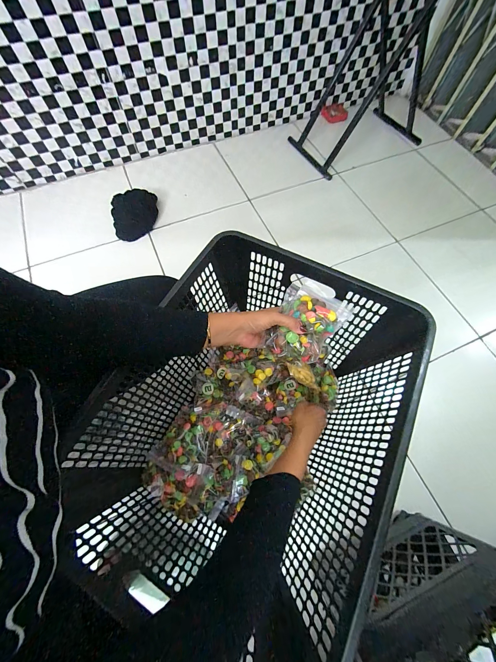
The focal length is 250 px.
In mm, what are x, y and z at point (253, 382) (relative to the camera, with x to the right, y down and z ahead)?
(13, 129, 629)

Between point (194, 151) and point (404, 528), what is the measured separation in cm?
138.8

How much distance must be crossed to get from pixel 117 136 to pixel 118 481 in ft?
3.710

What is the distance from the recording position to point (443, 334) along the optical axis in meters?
0.727

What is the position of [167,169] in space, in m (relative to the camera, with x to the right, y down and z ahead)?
(-0.344, -0.686, 1.063)

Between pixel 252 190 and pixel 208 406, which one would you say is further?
pixel 252 190

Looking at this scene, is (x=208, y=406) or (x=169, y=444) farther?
(x=208, y=406)

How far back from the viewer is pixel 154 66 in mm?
814

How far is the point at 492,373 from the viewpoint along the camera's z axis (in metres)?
0.703

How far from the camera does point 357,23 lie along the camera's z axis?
36.02 inches

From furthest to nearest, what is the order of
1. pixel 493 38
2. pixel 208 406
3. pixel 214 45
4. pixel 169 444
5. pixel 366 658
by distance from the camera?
pixel 493 38 > pixel 214 45 > pixel 208 406 > pixel 169 444 > pixel 366 658

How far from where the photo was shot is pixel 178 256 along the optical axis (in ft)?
3.156

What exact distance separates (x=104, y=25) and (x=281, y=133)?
70.9cm

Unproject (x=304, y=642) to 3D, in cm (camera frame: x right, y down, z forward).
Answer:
(7.2, 39.8, 31.9)

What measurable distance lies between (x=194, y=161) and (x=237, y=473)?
3.917ft

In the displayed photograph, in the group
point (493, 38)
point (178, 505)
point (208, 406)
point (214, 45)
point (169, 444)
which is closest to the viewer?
point (178, 505)

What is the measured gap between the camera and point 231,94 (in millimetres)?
954

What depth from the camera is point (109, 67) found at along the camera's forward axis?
2.518 ft

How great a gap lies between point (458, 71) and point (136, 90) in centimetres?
127.2

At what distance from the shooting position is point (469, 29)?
93.1 cm

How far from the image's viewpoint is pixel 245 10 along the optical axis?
780mm

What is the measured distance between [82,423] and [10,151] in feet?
3.418

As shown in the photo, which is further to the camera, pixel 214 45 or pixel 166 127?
pixel 166 127
